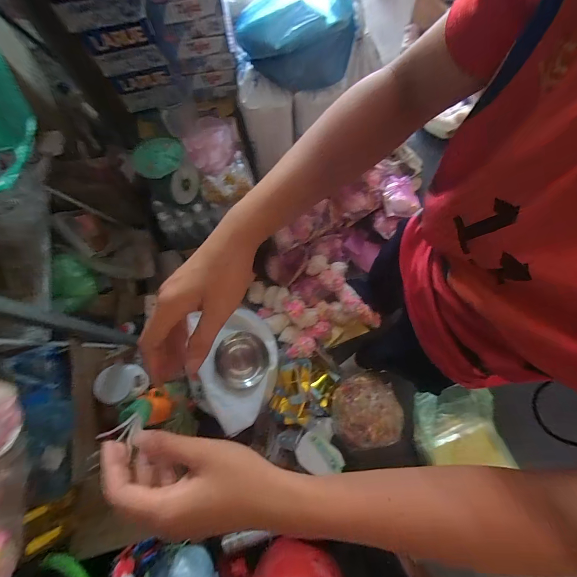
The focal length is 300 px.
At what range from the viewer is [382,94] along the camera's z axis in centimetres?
31.5

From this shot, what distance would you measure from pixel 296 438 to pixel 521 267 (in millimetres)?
1106

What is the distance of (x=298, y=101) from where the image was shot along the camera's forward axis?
1.17 meters

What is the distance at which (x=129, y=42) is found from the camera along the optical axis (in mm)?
1027

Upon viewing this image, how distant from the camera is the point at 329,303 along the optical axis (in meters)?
1.38

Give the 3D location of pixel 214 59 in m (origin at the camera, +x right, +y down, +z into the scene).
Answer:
(-0.290, -0.895, 1.179)

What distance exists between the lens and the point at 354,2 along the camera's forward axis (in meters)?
1.12

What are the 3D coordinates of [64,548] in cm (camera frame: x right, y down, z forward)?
(-57.9, 67.0, 77.9)

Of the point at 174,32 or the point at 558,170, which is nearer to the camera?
the point at 558,170

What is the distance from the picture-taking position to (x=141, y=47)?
105.6 cm

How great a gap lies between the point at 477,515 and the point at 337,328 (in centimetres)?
112.9

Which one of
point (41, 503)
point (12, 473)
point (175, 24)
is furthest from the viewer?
point (175, 24)

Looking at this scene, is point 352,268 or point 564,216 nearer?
point 564,216

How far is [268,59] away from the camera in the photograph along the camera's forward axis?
107.7cm

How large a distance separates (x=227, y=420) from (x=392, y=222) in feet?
3.76

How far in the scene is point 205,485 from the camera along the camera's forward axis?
0.23 metres

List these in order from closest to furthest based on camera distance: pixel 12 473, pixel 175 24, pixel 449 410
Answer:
pixel 12 473, pixel 175 24, pixel 449 410

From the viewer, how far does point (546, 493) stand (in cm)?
23.9

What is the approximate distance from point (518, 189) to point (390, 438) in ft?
3.51

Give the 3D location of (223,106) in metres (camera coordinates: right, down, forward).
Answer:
(-0.289, -0.807, 1.337)

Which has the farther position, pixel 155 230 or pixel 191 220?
pixel 155 230

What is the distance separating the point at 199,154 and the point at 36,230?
588mm

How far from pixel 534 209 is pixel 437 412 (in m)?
1.21
